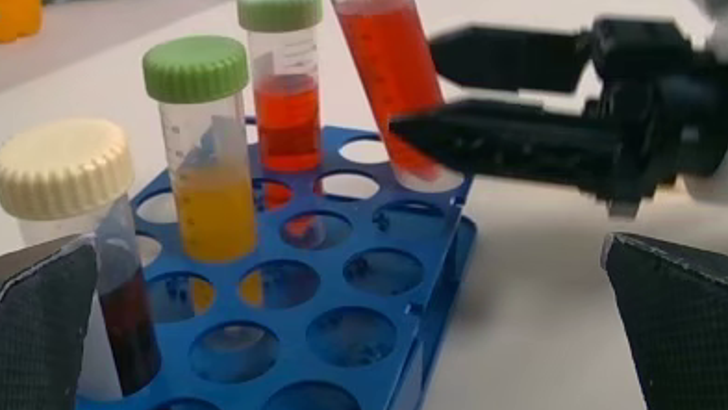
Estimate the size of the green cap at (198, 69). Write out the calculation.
Actual span ≈ 3.3 cm
Edge pixels: (143, 69), (247, 69)
Span in pixels = 247 - 143 = 104 px
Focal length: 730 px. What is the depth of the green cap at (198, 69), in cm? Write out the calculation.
Depth = focal length * actual span / span in pixels = 730 * 3.3 / 104 = 23.2 cm
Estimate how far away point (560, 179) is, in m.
0.260
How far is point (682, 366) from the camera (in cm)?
8.3
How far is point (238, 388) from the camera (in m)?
0.202
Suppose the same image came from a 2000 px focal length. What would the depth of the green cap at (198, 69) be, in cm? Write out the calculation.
Depth = focal length * actual span / span in pixels = 2000 * 3.3 / 104 = 63.5 cm
